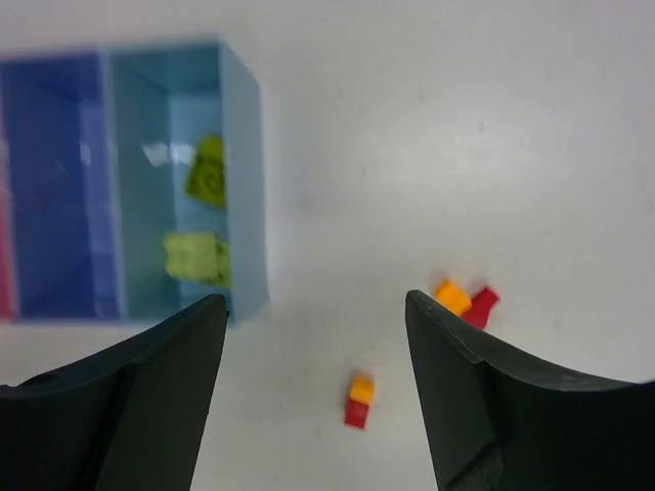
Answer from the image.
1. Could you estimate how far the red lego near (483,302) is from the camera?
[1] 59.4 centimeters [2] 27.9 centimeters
[2]
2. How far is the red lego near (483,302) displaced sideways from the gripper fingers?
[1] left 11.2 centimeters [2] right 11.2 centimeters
[2]
